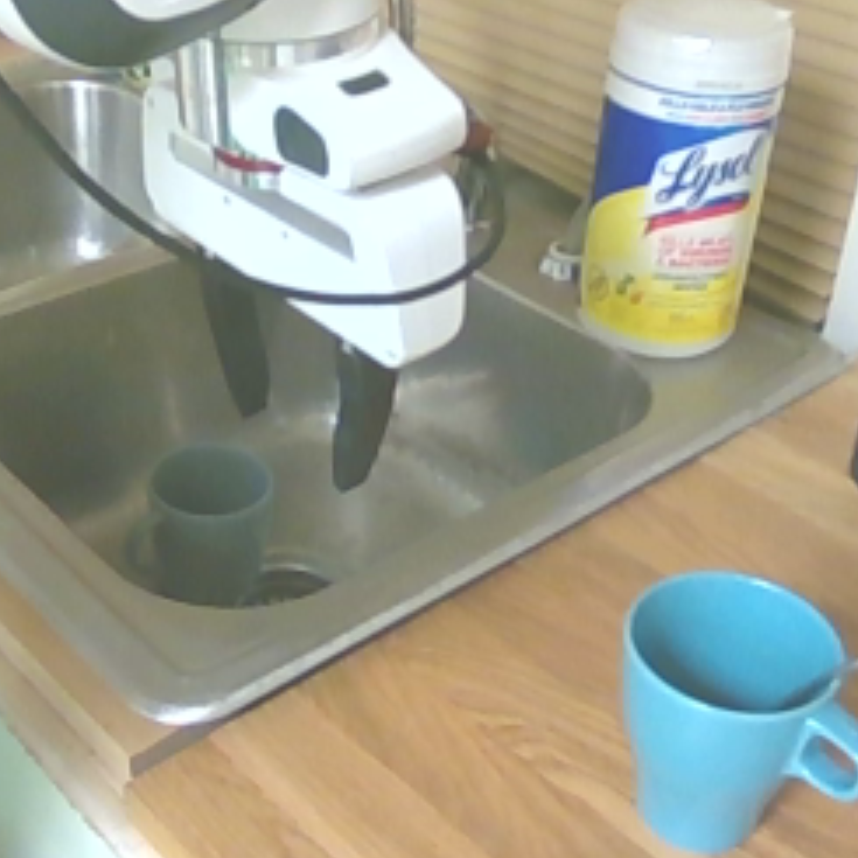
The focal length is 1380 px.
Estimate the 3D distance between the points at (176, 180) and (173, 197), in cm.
1.2
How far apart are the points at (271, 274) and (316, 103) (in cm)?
10.7
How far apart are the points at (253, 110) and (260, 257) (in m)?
0.091
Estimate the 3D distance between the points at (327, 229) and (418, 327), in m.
0.058
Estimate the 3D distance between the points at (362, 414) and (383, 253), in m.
0.112
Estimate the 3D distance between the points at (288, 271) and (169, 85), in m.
0.107
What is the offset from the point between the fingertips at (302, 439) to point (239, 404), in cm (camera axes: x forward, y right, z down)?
1.8, -3.3, -1.9
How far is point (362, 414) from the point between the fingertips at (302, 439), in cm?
7.2
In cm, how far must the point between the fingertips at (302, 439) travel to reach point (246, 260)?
10.5
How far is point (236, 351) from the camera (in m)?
0.693
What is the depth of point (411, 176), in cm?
53.9
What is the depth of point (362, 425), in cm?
63.4
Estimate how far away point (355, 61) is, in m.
0.542
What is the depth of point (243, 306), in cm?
68.2
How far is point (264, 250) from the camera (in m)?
0.613
